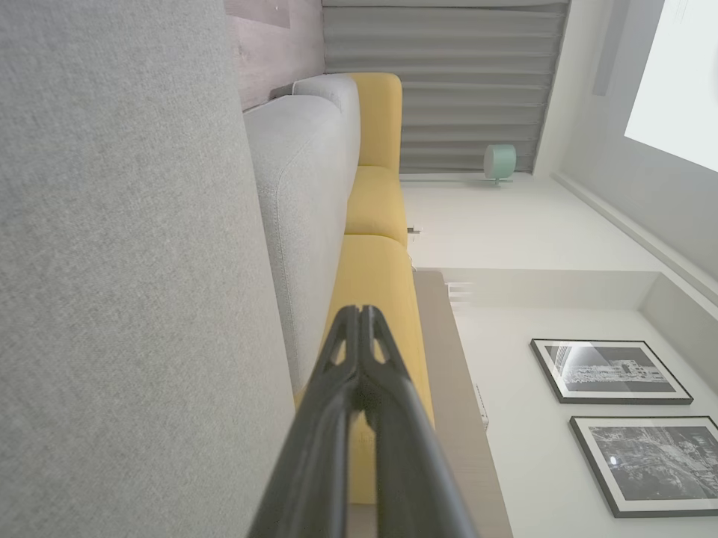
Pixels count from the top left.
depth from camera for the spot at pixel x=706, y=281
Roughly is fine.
about 75in
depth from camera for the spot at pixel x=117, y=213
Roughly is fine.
about 7in
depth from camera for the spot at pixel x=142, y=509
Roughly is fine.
about 7in
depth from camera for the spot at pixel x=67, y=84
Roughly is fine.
about 6in
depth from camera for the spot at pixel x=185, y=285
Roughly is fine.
about 9in
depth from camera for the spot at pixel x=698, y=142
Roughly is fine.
about 83in
